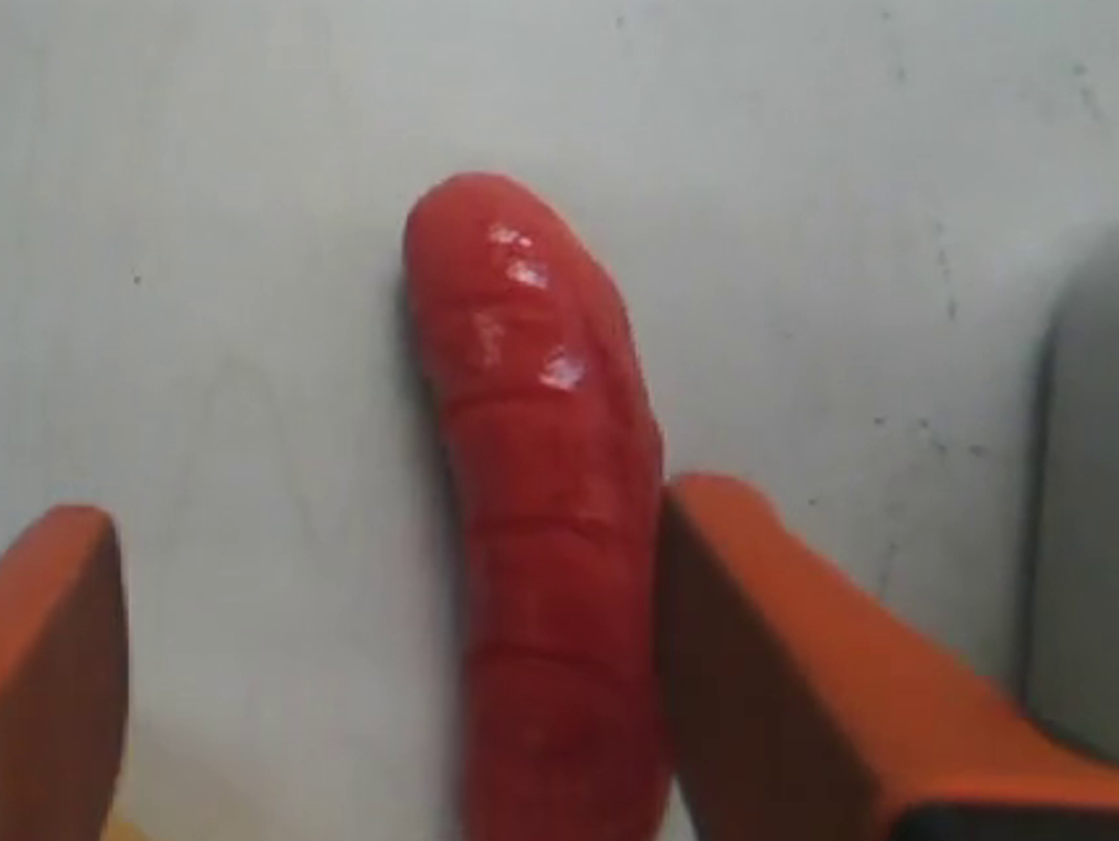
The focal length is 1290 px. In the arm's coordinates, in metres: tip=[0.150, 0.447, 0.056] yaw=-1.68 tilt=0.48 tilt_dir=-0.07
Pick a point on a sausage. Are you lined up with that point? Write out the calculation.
Sausage: at (545, 534)
Spot straight below the gripper: (392, 530)
Gap right in the image ≈ 0.020 m
Gap up in the image ≈ 0.002 m
Image right, in the arm's axes = (cos(yaw), sin(yaw)) = (cos(-1.68), sin(-1.68)) = (-0.109, -0.994)
Image up, in the arm's axes = (-sin(yaw), cos(yaw)) = (0.994, -0.109)
Move = gap right * image right + gap up * image up = 0.020 * (-0.109, -0.994) + 0.002 * (0.994, -0.109) = (0.000, -0.020) m
Goal = tip + move = (0.150, 0.447) + (0.000, -0.020) = (0.150, 0.427) m
Length of the move = sqrt(0.000^2 + (-0.020)^2) = 0.02000 m
Lined up (within 0.02 m)? 0.02000 >= 0.02, so no
